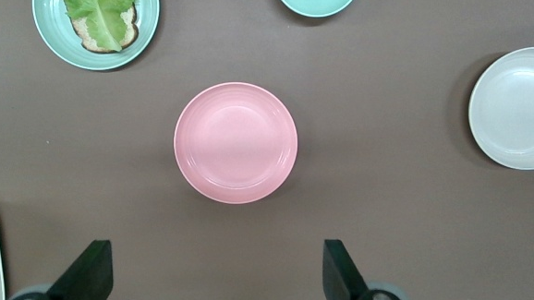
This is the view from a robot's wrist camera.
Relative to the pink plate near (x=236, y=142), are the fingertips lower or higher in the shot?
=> Lower.
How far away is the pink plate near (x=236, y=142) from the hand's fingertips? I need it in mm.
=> Approximately 432 millimetres.
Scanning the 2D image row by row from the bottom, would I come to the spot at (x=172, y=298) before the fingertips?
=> Yes.
